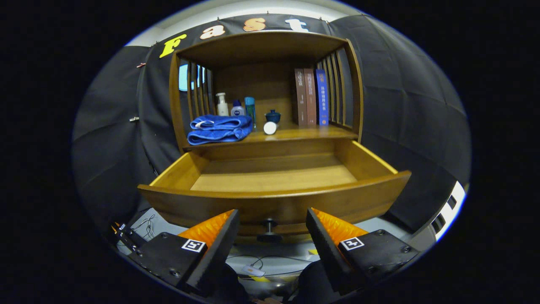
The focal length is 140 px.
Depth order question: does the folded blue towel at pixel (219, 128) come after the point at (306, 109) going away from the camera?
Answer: No
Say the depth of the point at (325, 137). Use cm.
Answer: ~35.2 centimeters
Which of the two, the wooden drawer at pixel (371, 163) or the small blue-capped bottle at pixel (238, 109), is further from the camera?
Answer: The small blue-capped bottle
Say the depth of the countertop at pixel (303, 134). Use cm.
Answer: ~38.5 centimeters
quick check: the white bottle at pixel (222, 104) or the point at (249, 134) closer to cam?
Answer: The point at (249, 134)
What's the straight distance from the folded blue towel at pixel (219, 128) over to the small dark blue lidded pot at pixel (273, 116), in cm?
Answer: ~26.5 centimeters
